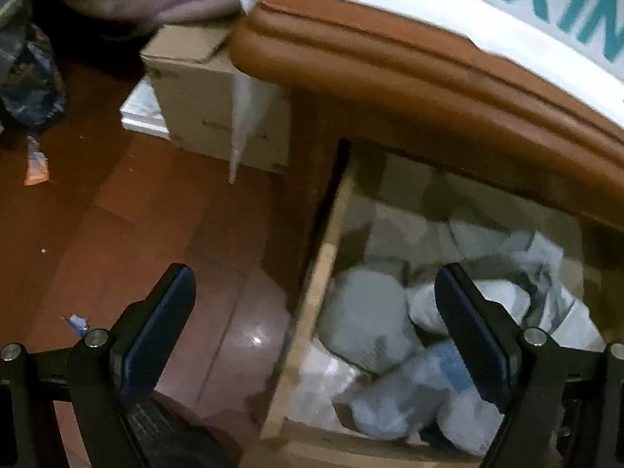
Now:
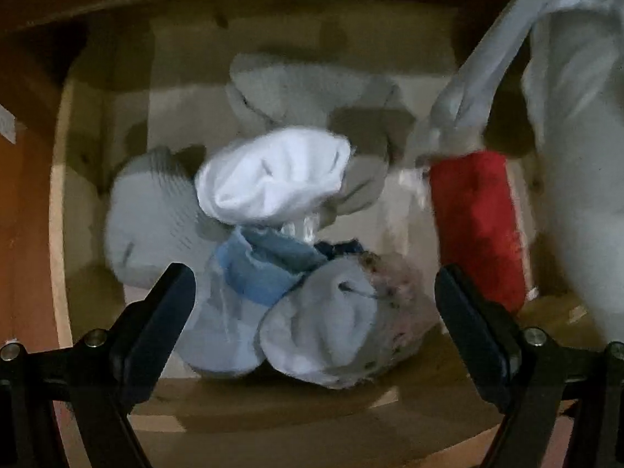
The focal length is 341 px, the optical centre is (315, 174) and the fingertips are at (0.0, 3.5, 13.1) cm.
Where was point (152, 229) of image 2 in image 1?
[373, 317]
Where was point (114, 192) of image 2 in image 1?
[351, 278]
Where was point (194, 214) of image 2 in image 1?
[402, 316]
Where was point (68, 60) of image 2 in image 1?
[344, 163]
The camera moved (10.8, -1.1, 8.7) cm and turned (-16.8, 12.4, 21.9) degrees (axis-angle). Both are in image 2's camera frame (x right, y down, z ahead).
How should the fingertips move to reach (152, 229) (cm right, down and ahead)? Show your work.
In image 1: (373, 317)
Lens distortion: too large to triangulate
Estimated depth ≈ 18.1 cm
Right of the camera ≈ -9.5 cm
Down from the camera ≈ 3.2 cm
From the fingertips = (right, down, depth) - fingertips = (-9.5, 3.2, 18.1) - (0.0, 3.5, 13.1) = (-9.5, -0.3, 5.0) cm
If I closed now, would that point be between the fingertips? no
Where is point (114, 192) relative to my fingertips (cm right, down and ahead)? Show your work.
In image 1: (351, 278)
Lens distortion: too large to triangulate
Estimated depth ≈ 18.2 cm
Right of the camera ≈ -12.3 cm
Down from the camera ≈ 1.1 cm
From the fingertips = (right, down, depth) - fingertips = (-12.3, 1.1, 18.2) - (0.0, 3.5, 13.1) = (-12.3, -2.4, 5.1) cm
If I closed now, would that point be between the fingertips? no
